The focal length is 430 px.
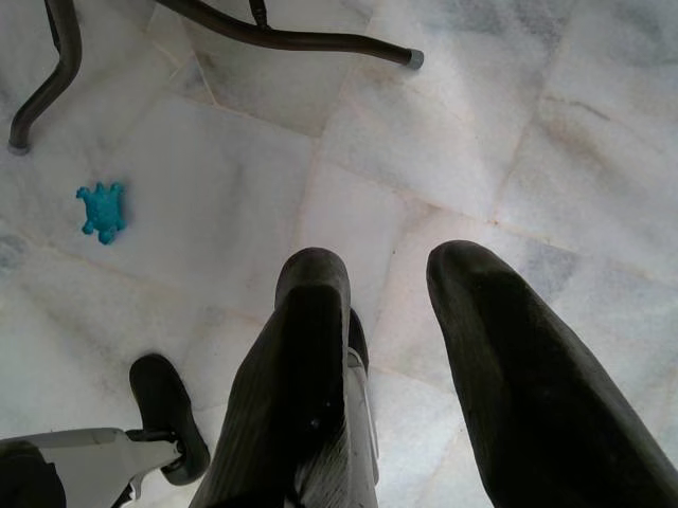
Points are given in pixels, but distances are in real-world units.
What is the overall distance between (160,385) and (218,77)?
472 millimetres

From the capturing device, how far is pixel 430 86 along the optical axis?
25.05 inches

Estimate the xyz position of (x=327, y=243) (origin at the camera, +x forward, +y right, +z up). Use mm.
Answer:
(638, -17, 8)

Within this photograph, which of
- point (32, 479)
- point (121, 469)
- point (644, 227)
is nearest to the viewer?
point (32, 479)

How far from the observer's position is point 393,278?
0.633m

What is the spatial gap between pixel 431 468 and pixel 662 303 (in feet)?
1.354

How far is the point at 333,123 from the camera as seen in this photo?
2.105 ft

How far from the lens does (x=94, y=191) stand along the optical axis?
0.636m

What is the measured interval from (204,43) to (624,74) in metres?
0.628

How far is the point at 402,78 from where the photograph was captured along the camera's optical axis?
63.8cm

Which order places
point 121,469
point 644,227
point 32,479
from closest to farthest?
point 32,479, point 121,469, point 644,227

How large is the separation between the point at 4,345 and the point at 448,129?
2.487ft

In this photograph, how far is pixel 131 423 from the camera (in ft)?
2.133

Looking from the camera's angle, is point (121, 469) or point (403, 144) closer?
point (121, 469)

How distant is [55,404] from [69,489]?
1.150 feet

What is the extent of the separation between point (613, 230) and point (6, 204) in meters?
0.924

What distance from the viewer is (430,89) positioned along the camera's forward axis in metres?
0.636

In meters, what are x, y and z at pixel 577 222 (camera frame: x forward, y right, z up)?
(0.625, 0.350, 0.039)

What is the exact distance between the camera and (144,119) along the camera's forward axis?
657 mm

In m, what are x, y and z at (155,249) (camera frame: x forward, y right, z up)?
(0.649, -0.280, 0.000)

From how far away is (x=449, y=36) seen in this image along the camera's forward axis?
2.088ft

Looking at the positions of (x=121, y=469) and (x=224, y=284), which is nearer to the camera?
(x=121, y=469)
